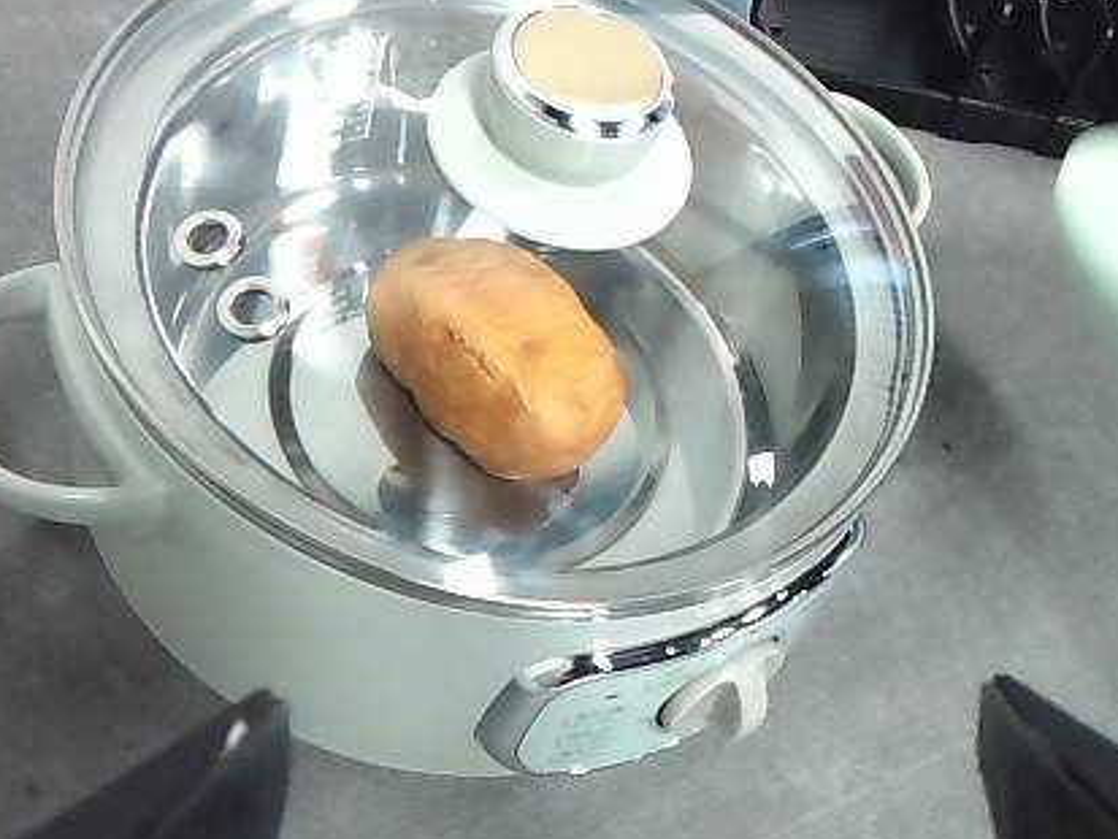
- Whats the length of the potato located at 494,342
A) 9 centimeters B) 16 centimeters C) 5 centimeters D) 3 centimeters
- A)
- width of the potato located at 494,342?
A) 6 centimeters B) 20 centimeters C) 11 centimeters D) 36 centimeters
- A)
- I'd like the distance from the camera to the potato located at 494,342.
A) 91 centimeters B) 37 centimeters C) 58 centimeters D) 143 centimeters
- B)
